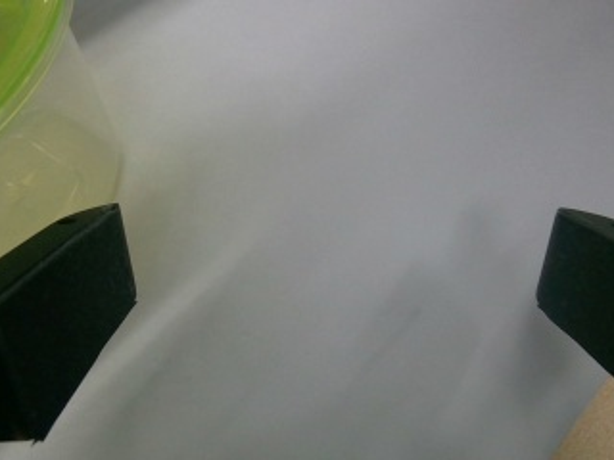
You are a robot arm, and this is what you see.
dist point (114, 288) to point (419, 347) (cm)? The distance of point (114, 288) from point (419, 347) is about 7.8 centimetres.
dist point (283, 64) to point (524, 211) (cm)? The distance of point (283, 64) from point (524, 211) is about 10.0 centimetres.
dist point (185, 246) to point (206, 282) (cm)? The distance of point (185, 246) from point (206, 282) is about 1.4 centimetres.
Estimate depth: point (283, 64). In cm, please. Looking through the camera, point (283, 64) is about 15.9 centimetres away.
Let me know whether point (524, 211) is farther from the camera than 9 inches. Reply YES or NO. NO.
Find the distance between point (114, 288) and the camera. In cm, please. The estimated depth of point (114, 288) from the camera is 7.6 centimetres.
